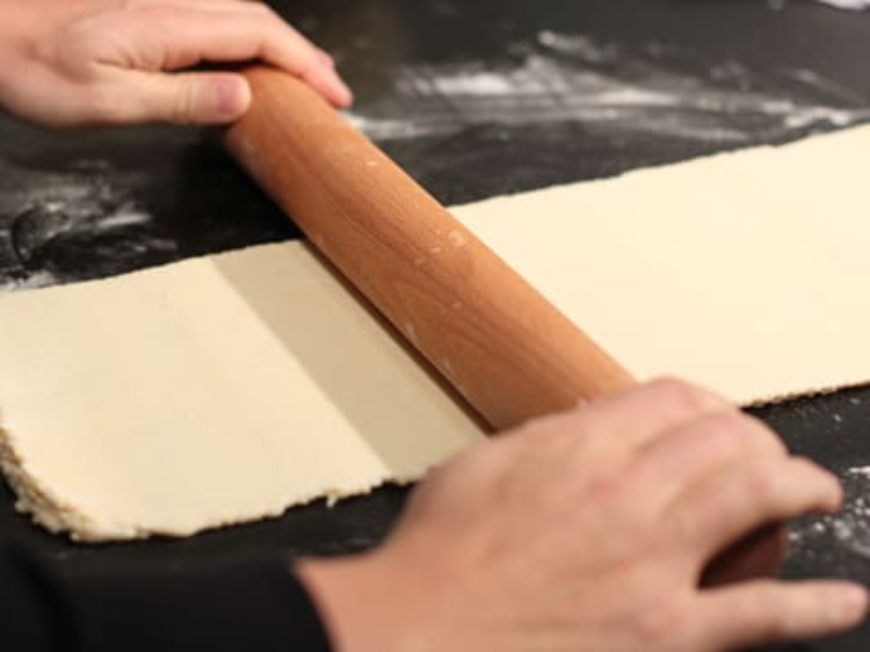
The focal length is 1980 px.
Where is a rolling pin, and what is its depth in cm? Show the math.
Pixel: (432, 274)
Edge pixels: (247, 73), (763, 573)
Size in pixels = sqrt((763 - 247)^2 + (573 - 73)^2) = 719 px
True size ≈ 29.0 cm
Distance = focal length * true size / size in pixels = 1980 * 29.0 / 719 = 79.9 cm
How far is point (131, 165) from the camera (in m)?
0.996
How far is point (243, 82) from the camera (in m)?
0.935
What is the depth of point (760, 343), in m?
0.803
